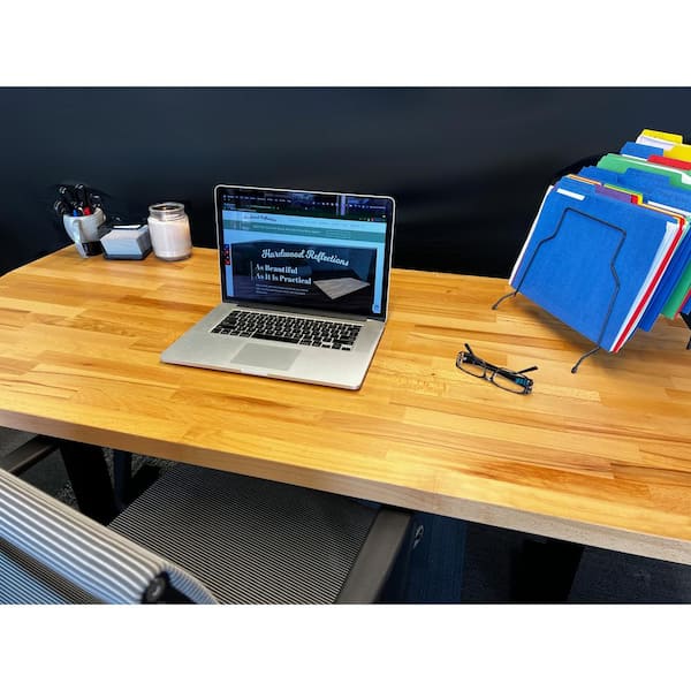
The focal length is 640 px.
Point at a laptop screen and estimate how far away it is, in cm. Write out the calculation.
Pixel: (305, 248)
Edge pixels: (218, 234), (388, 262)
Apparent size = √((388 - 218)² + (262 - 234)²) = 172 px
Actual size ≈ 31.4 cm
Depth = focal length × actual size / apparent size = 640 × 31.4 / 172 = 116.8 cm
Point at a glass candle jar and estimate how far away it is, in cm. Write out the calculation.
Pixel: (169, 230)
Edge pixels: (162, 202), (176, 260)
Apparent size = √((176 - 162)² + (260 - 202)²) = 60 px
Actual size ≈ 13.7 cm
Depth = focal length × actual size / apparent size = 640 × 13.7 / 60 = 146.1 cm
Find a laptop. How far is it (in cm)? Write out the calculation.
Pixel: (295, 286)
Edge pixels: (226, 371), (369, 196)
Apparent size = √((369 - 226)² + (371 - 196)²) = 226 px
Actual size ≈ 40.7 cm
Depth = focal length × actual size / apparent size = 640 × 40.7 / 226 = 115.3 cm
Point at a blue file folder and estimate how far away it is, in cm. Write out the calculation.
Pixel: (589, 259)
Edge pixels: (572, 327), (605, 196)
Apparent size = √((605 - 572)² + (327 - 196)²) = 135 px
Actual size ≈ 22.7 cm
Depth = focal length × actual size / apparent size = 640 × 22.7 / 135 = 107.6 cm
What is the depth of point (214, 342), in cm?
109.7
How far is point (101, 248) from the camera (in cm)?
148.4
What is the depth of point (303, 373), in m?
1.019
